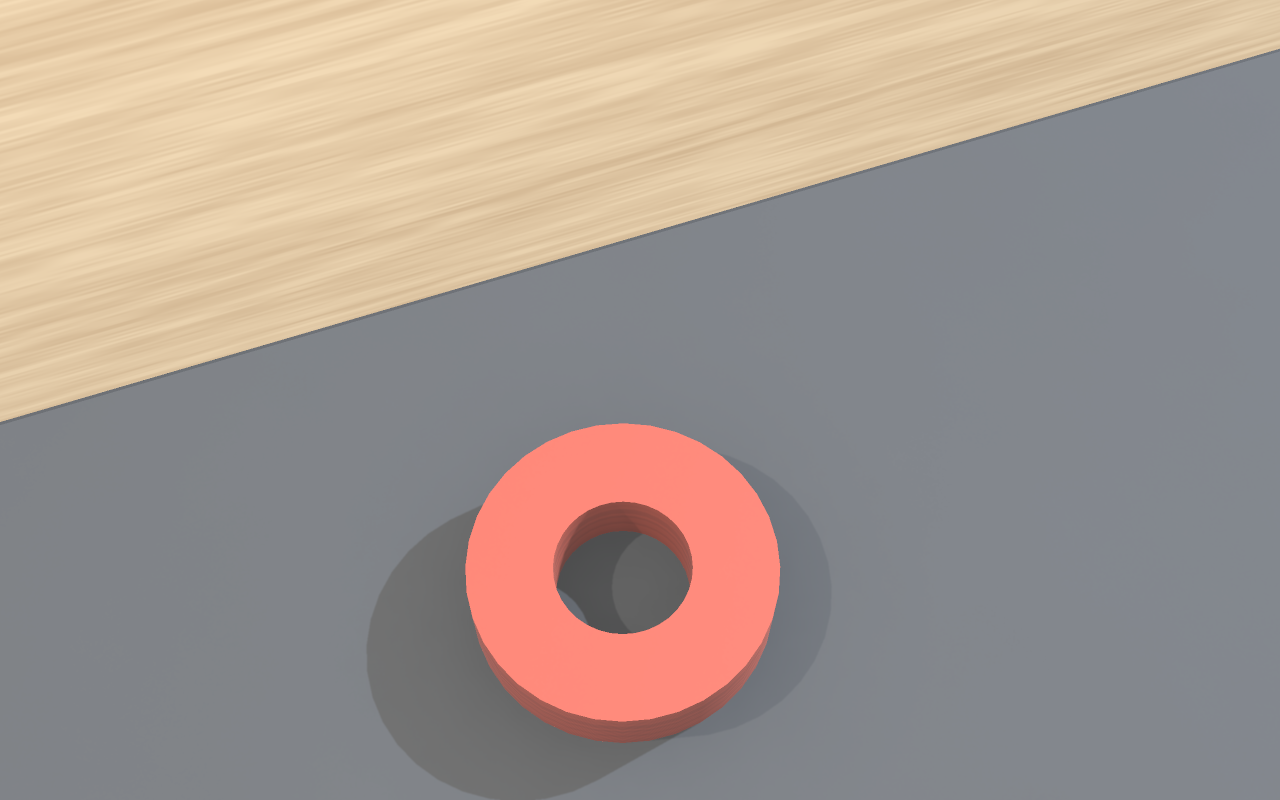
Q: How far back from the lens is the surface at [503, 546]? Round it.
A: 40 centimetres
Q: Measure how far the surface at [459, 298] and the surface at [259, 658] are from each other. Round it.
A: 10 centimetres
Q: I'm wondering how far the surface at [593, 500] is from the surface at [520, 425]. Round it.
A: 4 centimetres
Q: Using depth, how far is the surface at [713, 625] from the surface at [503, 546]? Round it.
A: 5 centimetres
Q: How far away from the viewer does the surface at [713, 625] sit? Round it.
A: 39 centimetres
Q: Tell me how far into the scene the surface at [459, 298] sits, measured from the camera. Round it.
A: 45 centimetres
